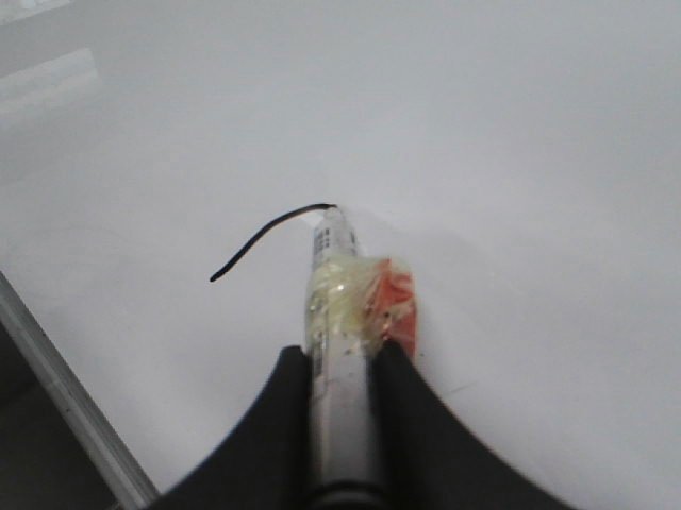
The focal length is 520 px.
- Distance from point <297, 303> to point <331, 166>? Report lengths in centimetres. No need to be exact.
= 6
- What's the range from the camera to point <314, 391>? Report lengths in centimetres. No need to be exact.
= 10
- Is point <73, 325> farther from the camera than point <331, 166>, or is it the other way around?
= point <73, 325>
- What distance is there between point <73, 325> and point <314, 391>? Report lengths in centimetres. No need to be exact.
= 22
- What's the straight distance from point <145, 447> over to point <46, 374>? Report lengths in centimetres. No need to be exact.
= 9
